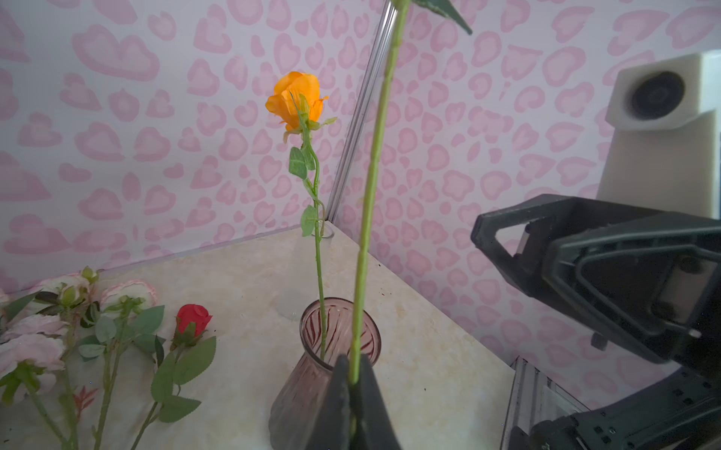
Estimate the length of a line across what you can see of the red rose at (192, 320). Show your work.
Physical size ≈ 5.2 cm
Opposite edges: (178, 312), (205, 328)
Size in the image = sqrt((205 - 178)^2 + (328 - 312)^2) = 31 px
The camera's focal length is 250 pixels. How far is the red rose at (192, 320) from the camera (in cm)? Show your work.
Depth = focal length * physical size / size in the image = 250 * 5.2 / 31 = 41.9 cm
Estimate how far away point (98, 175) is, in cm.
44.4
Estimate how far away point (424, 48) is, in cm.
70.0
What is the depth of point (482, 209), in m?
0.686
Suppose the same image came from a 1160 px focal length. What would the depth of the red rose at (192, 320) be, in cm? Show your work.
Depth = focal length * physical size / size in the image = 1160 * 5.2 / 31 = 194.6 cm
